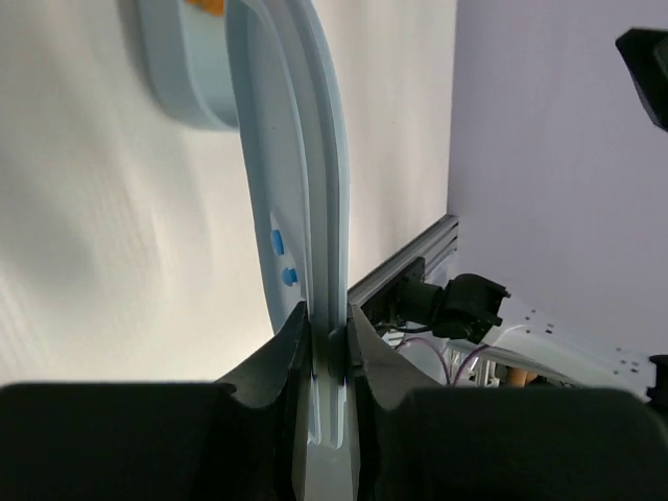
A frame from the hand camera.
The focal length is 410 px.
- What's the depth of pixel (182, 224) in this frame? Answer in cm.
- roughly 28.1cm
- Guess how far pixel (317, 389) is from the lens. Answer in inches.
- roughly 5.3in
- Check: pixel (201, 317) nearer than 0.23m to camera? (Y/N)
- N
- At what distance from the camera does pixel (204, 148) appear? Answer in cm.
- roughly 28.6cm
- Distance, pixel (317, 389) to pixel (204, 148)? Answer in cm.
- roughly 21.1cm
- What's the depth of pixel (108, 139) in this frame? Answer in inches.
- roughly 9.0in
